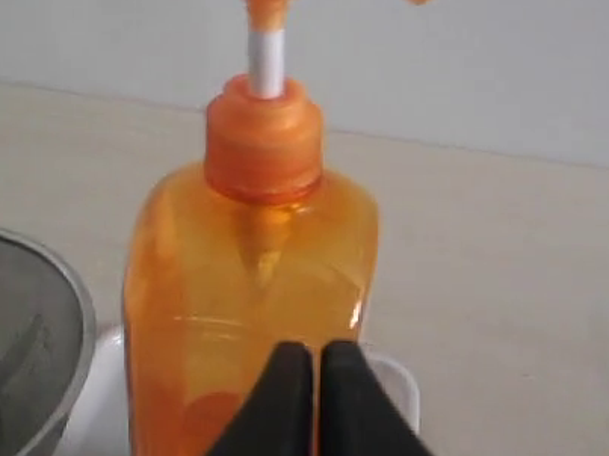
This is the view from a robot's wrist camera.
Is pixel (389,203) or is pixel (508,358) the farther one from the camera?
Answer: pixel (389,203)
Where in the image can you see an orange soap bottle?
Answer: (254,239)
